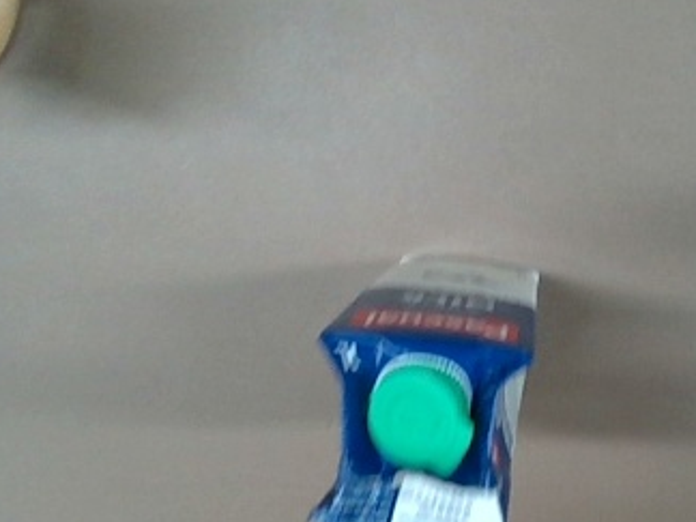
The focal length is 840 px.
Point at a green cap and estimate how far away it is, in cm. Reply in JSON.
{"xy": [422, 428], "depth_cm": 26.3}
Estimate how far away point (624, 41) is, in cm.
41.5
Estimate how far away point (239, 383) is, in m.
0.475
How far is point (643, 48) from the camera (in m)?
0.415
